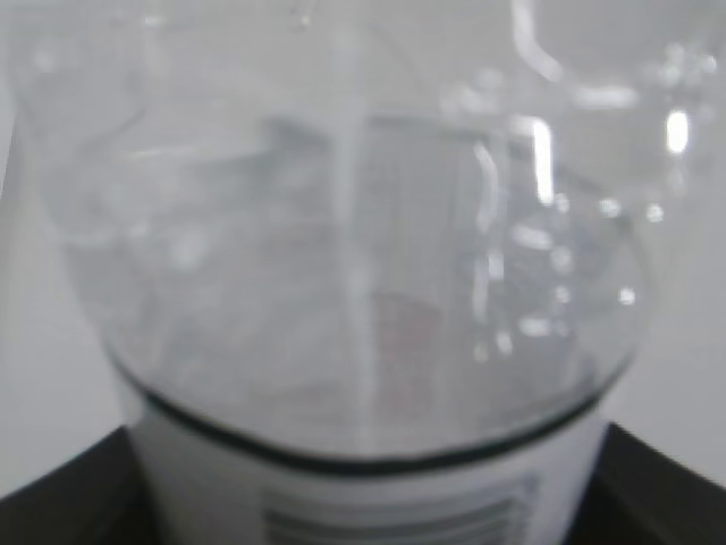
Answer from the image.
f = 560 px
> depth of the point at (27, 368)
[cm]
Roughly 38 centimeters from the viewpoint.
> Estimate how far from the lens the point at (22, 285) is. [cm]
Its depth is about 39 centimeters.
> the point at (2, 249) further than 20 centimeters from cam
Yep.
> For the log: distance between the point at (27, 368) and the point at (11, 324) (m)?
approx 0.03 meters
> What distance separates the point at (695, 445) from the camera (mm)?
That's 251 millimeters.
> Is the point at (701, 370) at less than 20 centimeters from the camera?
Nope.
